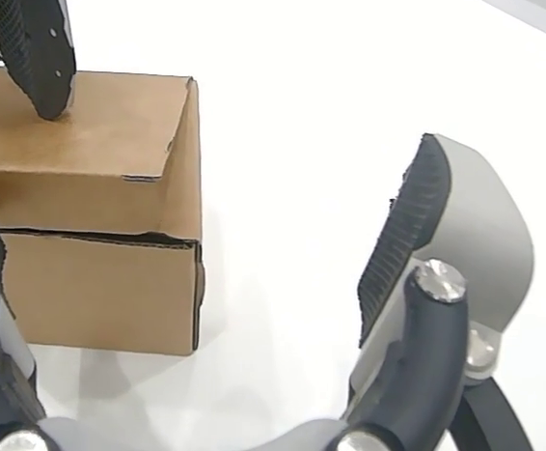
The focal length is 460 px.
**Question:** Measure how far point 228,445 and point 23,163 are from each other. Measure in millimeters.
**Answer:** 125mm.

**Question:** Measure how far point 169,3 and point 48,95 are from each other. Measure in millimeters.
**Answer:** 257mm.

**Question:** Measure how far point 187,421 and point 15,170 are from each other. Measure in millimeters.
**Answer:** 117mm.

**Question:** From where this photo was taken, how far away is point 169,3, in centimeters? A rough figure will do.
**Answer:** 36cm.

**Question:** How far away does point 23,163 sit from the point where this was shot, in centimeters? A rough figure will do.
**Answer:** 12cm.

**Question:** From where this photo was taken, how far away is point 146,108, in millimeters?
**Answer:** 143mm.

